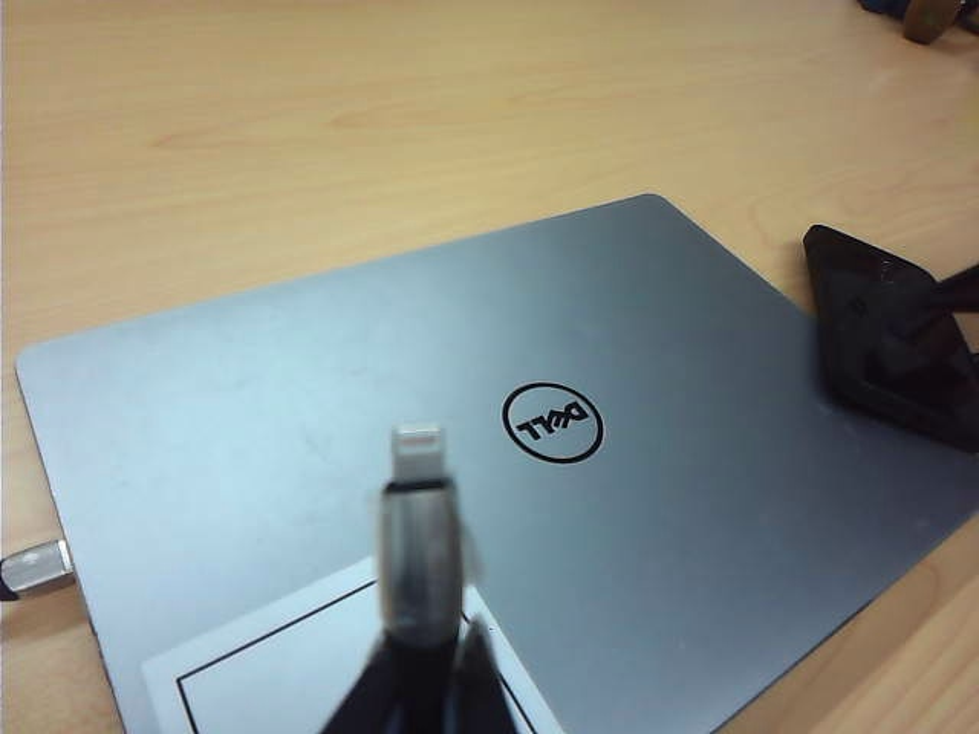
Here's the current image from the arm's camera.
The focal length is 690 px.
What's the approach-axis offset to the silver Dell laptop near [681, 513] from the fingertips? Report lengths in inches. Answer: Approximately 5.2 inches.
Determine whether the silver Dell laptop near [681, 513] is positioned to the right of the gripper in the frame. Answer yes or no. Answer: Yes.
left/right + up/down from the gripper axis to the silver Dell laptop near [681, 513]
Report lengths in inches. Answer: 2.9 inches to the right, 3.5 inches down.
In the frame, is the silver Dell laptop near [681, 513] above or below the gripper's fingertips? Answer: Above.
